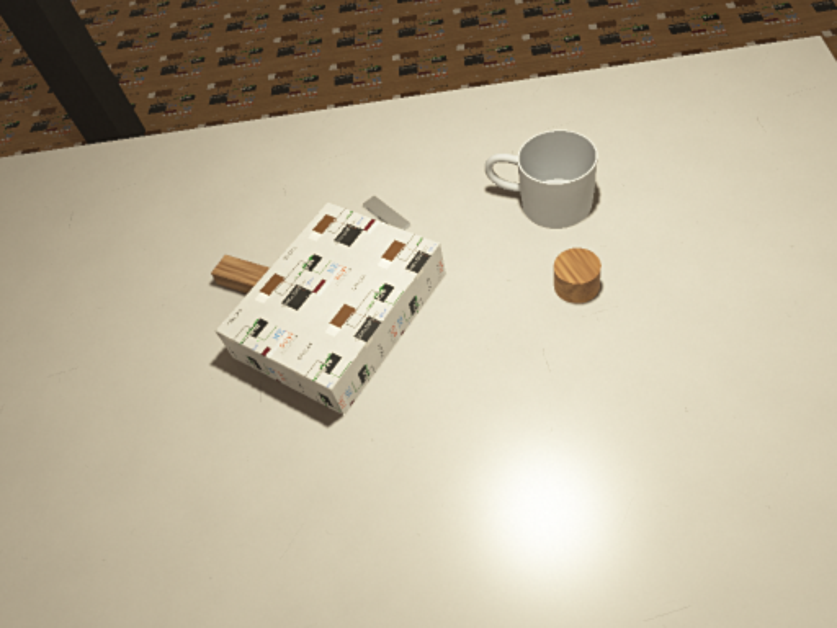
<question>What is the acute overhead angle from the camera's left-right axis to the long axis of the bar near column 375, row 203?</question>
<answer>49 degrees</answer>
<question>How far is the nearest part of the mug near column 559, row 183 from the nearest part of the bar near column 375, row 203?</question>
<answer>10.4 cm</answer>
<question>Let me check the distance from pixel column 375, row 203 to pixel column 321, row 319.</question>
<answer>21.0 cm</answer>
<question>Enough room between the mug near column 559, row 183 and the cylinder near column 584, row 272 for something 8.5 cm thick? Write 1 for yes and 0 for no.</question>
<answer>0</answer>
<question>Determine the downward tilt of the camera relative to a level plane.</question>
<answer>53 degrees</answer>
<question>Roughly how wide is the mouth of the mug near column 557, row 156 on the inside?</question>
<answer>8.2 cm</answer>
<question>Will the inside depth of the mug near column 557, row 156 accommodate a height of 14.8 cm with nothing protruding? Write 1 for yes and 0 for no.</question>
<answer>0</answer>
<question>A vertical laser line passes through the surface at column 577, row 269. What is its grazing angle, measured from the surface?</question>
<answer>90 degrees</answer>
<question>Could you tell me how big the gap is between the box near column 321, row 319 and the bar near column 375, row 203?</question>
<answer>2.7 cm</answer>
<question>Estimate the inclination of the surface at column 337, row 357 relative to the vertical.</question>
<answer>90 degrees</answer>
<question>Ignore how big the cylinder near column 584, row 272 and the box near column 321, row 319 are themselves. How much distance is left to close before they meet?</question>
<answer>11.8 cm</answer>
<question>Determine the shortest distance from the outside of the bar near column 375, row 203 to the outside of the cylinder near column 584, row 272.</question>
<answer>18.6 cm</answer>
